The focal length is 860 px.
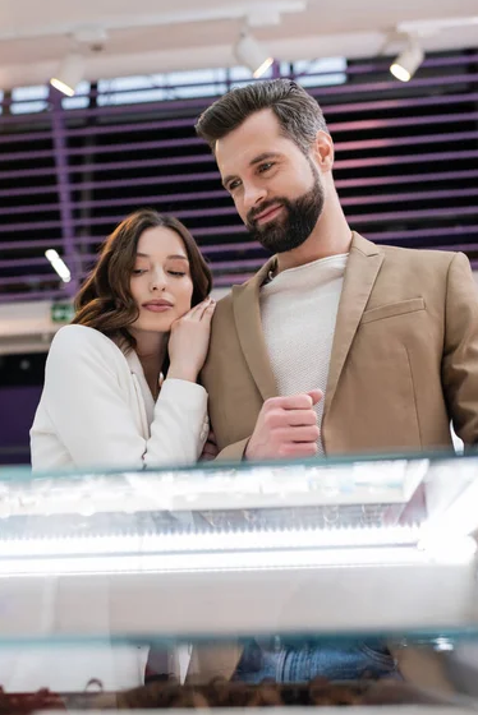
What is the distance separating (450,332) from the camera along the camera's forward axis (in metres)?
1.79

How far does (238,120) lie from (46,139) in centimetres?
492

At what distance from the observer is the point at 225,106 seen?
6.51 ft

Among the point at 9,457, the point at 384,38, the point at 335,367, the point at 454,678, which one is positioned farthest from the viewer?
the point at 9,457

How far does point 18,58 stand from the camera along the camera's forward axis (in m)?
5.72

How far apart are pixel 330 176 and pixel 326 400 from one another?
684 millimetres

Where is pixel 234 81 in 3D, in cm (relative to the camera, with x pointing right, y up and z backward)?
(-3, 199, -617)

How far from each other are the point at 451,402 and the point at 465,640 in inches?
41.9

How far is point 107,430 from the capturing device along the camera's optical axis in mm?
1639

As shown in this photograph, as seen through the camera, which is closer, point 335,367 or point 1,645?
point 1,645

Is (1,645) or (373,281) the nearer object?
(1,645)

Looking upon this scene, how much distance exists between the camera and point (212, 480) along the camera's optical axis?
832mm

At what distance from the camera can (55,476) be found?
0.84 m

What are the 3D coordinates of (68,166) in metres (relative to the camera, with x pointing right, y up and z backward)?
(-1.30, 1.45, -6.52)

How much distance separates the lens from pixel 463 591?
30.1 inches

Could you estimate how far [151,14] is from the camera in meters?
4.75

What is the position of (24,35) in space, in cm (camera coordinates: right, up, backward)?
(-131, 198, -526)

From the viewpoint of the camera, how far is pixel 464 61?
6.04 m

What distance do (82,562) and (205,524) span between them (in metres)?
0.12

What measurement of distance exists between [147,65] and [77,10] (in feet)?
4.64

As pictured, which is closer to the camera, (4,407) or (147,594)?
(147,594)

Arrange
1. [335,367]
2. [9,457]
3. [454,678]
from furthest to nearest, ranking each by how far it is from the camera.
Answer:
[9,457] → [335,367] → [454,678]
